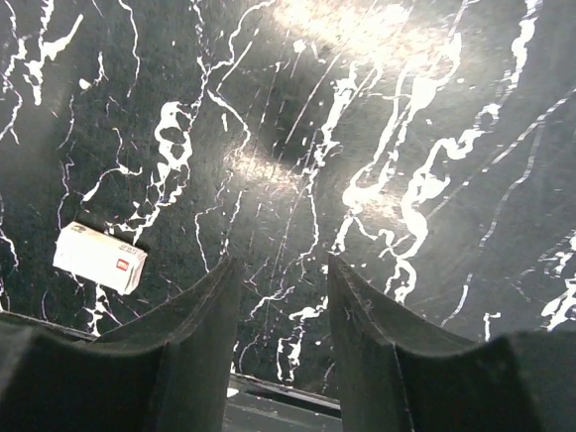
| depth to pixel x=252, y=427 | 0.352 m |
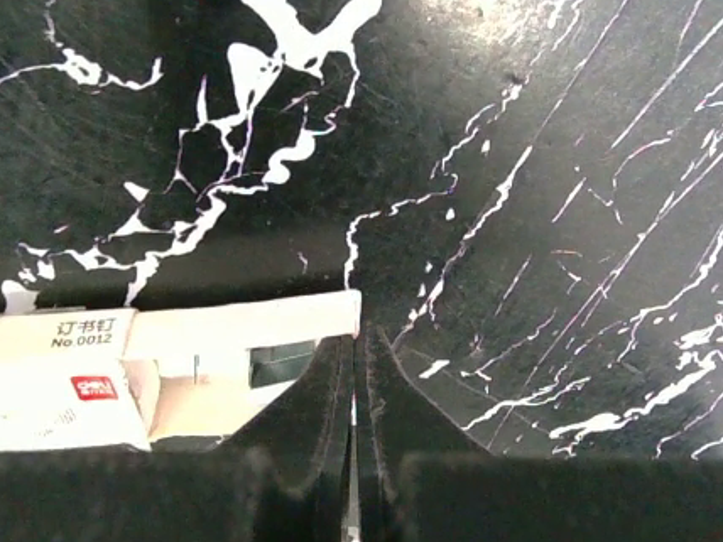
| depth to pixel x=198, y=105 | 0.114 m |
